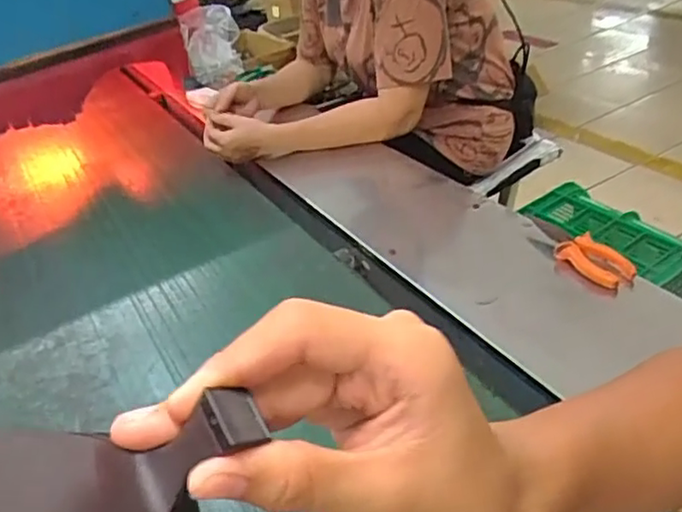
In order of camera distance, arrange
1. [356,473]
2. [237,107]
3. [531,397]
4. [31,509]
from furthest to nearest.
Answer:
[237,107]
[531,397]
[356,473]
[31,509]

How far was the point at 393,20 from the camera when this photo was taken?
1.038 metres

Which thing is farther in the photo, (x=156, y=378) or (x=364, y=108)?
(x=364, y=108)

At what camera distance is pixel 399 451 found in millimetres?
205

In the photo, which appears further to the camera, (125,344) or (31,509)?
(125,344)

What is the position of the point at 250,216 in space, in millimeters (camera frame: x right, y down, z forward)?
(-145, -63, 1018)

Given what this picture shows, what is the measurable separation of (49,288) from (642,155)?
231.1cm

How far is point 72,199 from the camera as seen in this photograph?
3.953 ft

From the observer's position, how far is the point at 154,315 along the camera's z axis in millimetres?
832

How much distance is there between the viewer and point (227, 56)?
1.519 meters

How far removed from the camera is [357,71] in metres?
1.229

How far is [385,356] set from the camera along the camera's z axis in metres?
0.203

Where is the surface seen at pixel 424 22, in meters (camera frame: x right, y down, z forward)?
(0.138, -0.384, 1.051)

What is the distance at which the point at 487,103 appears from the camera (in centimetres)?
124.3

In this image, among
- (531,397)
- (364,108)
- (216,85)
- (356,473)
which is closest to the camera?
(356,473)

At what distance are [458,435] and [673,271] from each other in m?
1.016

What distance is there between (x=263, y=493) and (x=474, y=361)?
56.1cm

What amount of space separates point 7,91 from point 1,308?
52.4 cm

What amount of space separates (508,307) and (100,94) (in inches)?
51.42

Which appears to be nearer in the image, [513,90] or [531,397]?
[531,397]

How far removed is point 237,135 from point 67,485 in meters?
0.954

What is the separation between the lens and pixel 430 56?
1066 millimetres

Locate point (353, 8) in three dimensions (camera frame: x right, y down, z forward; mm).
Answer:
(24, -460, 1185)
